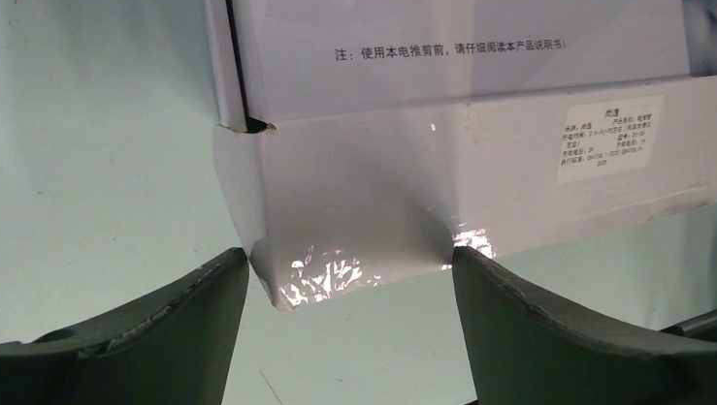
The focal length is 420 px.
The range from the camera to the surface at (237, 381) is 9.1 in.
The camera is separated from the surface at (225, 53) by 5.1 in.
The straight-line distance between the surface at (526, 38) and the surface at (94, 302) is 8.6 in.
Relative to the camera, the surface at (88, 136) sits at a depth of 7.3 in.
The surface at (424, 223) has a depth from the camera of 5.6 in.
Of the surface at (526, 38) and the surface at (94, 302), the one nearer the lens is the surface at (526, 38).
